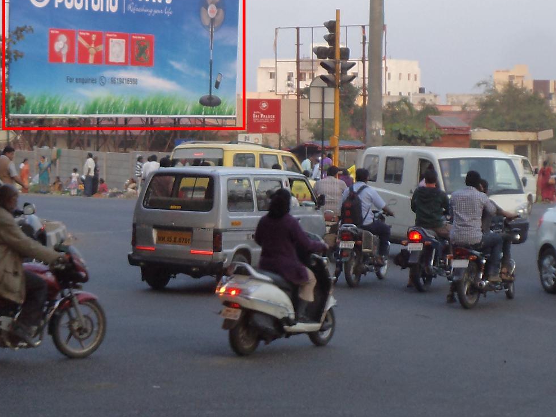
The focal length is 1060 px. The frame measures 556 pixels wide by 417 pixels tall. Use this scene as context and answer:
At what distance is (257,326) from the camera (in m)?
9.34

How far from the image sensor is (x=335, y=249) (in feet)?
49.8

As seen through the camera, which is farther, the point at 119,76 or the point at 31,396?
the point at 119,76

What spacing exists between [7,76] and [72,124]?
516 centimetres

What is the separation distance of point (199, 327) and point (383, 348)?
2070mm

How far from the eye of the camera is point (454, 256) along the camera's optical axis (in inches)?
511

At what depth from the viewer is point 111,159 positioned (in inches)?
1719

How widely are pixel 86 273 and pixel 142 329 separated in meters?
1.97

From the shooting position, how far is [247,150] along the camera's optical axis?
1858 cm

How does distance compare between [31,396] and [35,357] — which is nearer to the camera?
[31,396]

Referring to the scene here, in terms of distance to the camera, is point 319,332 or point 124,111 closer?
point 319,332

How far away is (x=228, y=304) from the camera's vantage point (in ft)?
30.1

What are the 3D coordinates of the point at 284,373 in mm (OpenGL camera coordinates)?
(47, -1339, -8755)

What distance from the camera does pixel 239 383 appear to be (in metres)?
8.23

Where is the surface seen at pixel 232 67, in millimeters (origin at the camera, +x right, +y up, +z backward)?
(-2207, 6821, -50951)

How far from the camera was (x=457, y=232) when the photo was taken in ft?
42.8

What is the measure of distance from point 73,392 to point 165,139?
150 ft

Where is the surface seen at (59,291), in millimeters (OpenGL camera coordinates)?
(-1855, -701, -8958)

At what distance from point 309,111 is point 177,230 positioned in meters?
7.22

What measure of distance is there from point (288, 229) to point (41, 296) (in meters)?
2.25

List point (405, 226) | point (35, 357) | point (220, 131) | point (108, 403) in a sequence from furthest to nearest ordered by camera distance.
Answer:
point (220, 131) → point (405, 226) → point (35, 357) → point (108, 403)

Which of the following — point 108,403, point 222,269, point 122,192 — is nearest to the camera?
point 108,403

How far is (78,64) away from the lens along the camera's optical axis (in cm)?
4634
